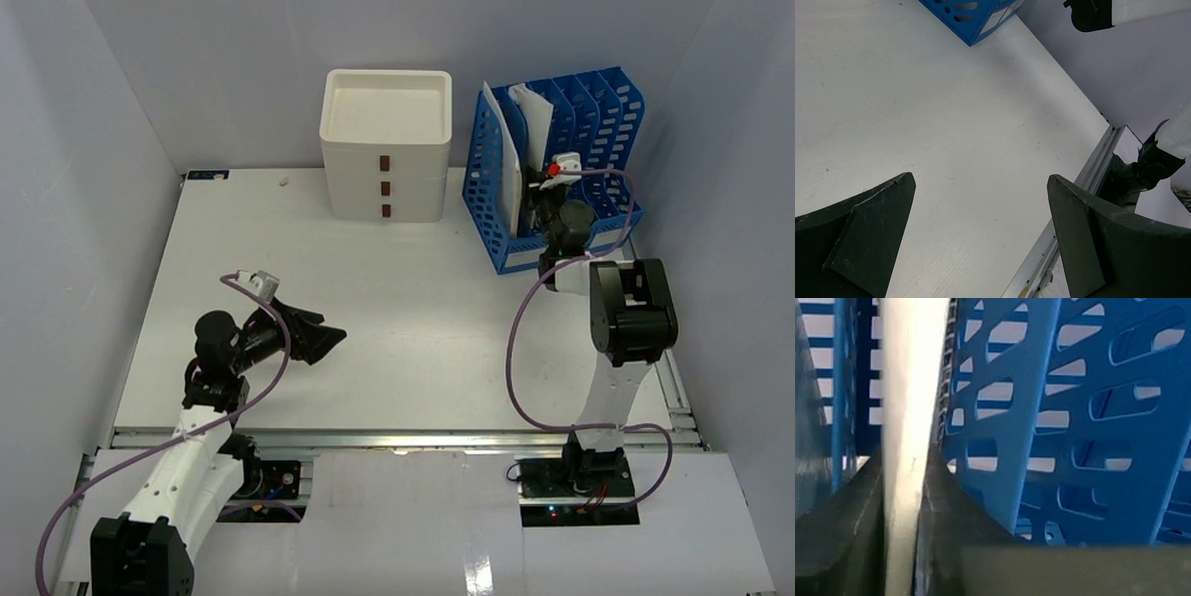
How much depth separates the surface at (928,382) from the rack seen at (1142,335) in centimetres? A rough figure will do.
Answer:
11cm
what is distance of the surface at (1051,592) to the camera
Answer in centimetres. A rough figure will do.
Answer:
3cm
Judge whether the surface at (846,507) lies more than 20cm away from the camera. (Y/N)
Answer:
N
